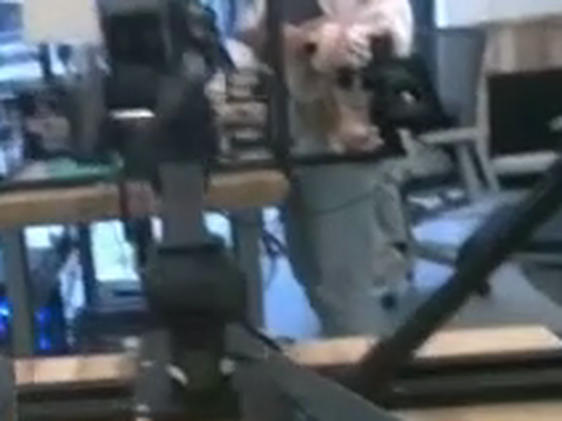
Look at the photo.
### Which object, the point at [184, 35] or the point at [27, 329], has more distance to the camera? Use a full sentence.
Checking the point at [184, 35] against the point at [27, 329], the farther from the camera turns out to be the point at [27, 329].

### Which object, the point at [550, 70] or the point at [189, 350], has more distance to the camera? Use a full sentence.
Checking the point at [550, 70] against the point at [189, 350], the farther from the camera turns out to be the point at [550, 70].

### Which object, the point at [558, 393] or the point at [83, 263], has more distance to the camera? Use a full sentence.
Checking the point at [558, 393] against the point at [83, 263], the farther from the camera turns out to be the point at [83, 263].

